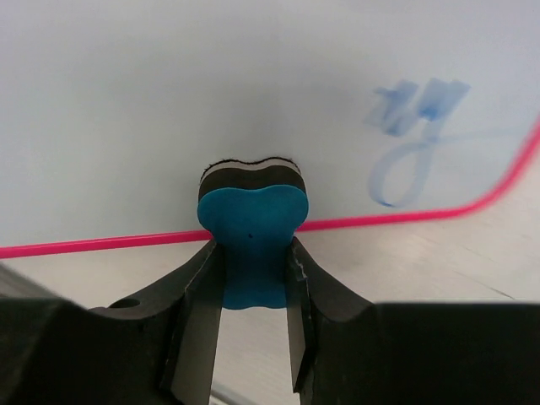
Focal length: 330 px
> what is distance of the board located at (x=211, y=84) to the camera
A rough figure will do. Reply in plain English.
Looks like 18 centimetres.
> Camera-to-spot at (x=341, y=135) range? A rough figure will do. Reply in plain English.
Close to 17 centimetres.
> Distance of the blue bone-shaped eraser located at (x=253, y=233) from the lens? A rough figure will do. Reply in plain English.
Looks like 12 centimetres.
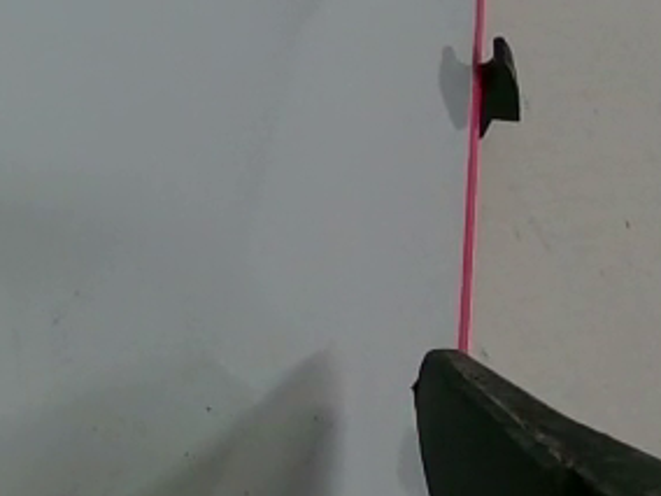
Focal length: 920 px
> what is distance of the spot at (x=596, y=413) to the camera
A rough figure will do. Reply in plain English.
Looks like 33 centimetres.
> Camera-to-spot at (x=340, y=208) range? A rough figure will do. Reply in plain English.
Close to 30 centimetres.
> Distance of the spot at (x=240, y=91) from the lens? A rough figure will do. Reply in plain English.
Looks like 30 centimetres.
